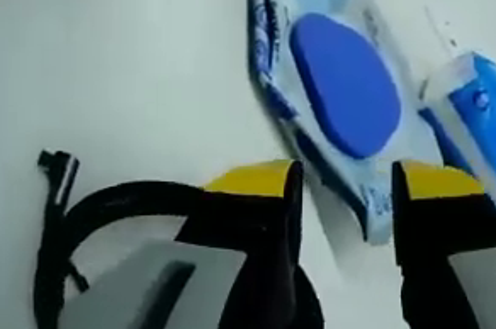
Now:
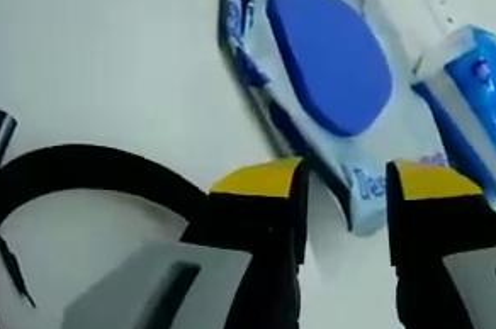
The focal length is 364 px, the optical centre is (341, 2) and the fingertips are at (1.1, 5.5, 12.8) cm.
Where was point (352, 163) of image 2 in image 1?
[368, 183]
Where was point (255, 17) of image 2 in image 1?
[281, 53]
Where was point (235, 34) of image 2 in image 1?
[264, 70]
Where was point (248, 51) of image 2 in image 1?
[277, 85]
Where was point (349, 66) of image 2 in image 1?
[362, 94]
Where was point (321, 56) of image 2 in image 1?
[340, 87]
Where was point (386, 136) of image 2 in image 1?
[395, 158]
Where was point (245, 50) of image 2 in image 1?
[274, 84]
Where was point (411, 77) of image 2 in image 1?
[418, 102]
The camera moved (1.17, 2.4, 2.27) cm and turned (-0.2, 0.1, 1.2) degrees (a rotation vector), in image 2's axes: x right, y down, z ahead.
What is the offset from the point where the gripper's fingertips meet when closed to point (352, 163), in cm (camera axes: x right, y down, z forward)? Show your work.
Match in image 1: (368, 183)
Lens distortion: too large to triangulate
Depth ≈ 17.3 cm
Right of the camera ≈ 0.6 cm
Down from the camera ≈ 8.2 cm
Offset = (right, down, depth) - fingertips = (0.6, 8.2, 17.3) - (1.1, 5.5, 12.8) = (-0.5, 2.7, 4.5) cm
Would the fingertips close on that exact spot? no
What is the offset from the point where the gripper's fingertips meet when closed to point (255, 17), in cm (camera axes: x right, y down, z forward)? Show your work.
Match in image 1: (281, 53)
Lens distortion: small
Without the rotation = (281, 53) rotated by (0.2, -0.1, -1.2) degrees = (281, 53)
Disparity in y = 53 - 17 = 36 px
Pixels from centre = 53 - 2 = 51 px
Depth = (focal length · move down - pixels from centre · move ahead) / disparity = (364 · 2.4 - 51 · 2.27) / 36 = (873.6 - 115.77) / 36 = 757.83 / 36 = 21.1 cm
Right of the camera = (x - centre x) · depth / focal length = (255 - 341) · 21.1 / 364 = -5.0 cm
Down from the camera = (y - centre y) · depth / focal length = (17 - 2) · 21.1 / 364 = 0.9 cm
Offset = (right, down, depth) - fingertips = (-5.0, 0.9, 21.1) - (1.1, 5.5, 12.8) = (-6.1, -4.6, 8.3) cm
Would the fingertips close on that exact spot? no
